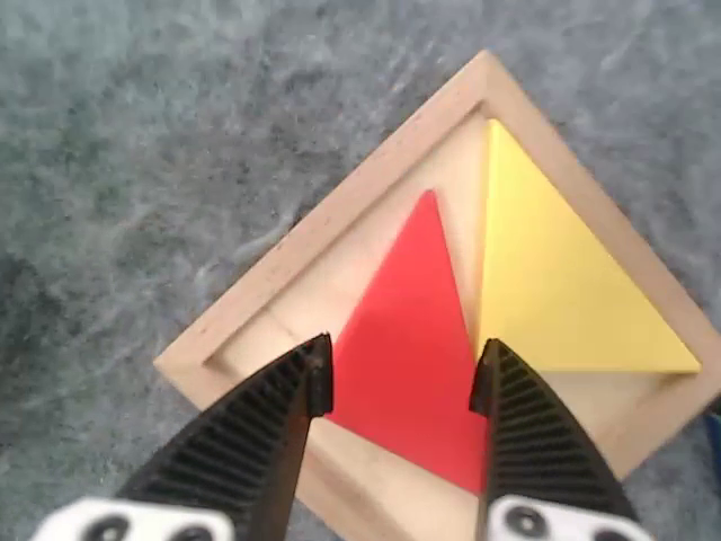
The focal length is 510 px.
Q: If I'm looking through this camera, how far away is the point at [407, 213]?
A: Roughly 14.5cm.
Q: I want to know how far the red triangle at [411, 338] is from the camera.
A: Close to 14.9cm.
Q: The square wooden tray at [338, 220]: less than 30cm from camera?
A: yep
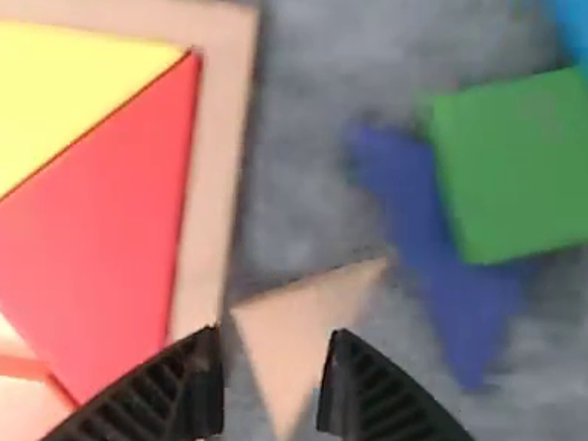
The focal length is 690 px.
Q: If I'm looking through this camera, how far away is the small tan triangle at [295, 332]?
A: Roughly 16.0cm.
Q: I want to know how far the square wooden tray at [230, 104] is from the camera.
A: Close to 14.5cm.
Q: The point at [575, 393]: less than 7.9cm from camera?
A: nope
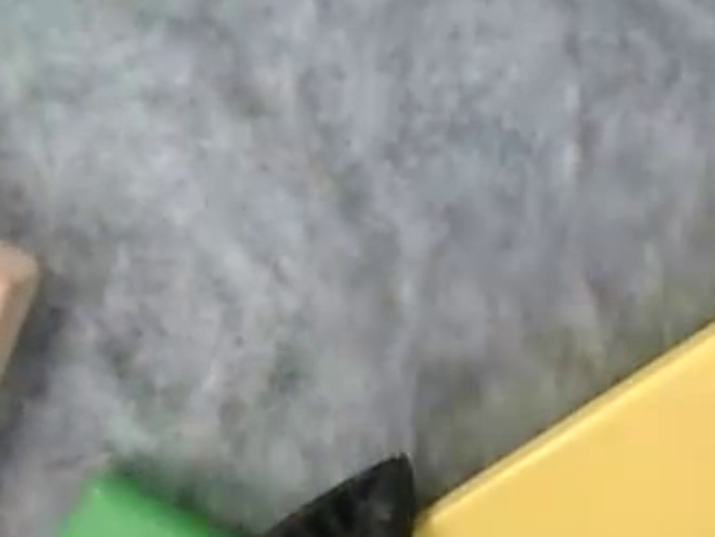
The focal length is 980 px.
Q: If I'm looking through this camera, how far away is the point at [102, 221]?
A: Roughly 11.8cm.
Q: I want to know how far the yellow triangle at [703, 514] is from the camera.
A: Close to 10.8cm.
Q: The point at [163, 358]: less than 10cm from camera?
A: nope
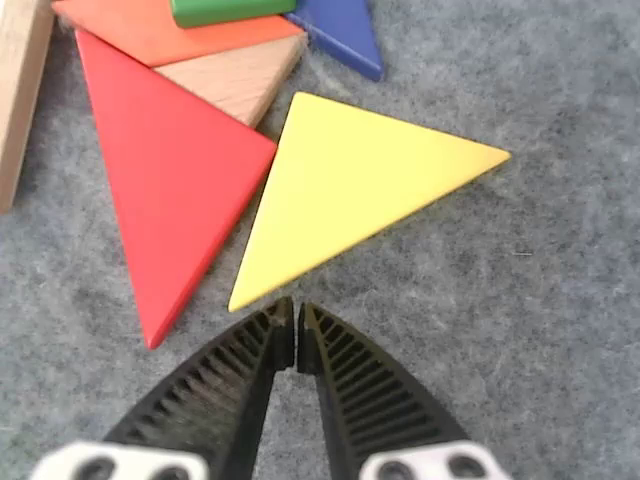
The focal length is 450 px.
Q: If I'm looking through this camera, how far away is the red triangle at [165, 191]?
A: Roughly 12.8cm.
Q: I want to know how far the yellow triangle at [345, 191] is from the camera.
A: Close to 13.1cm.
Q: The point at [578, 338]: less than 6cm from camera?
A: nope
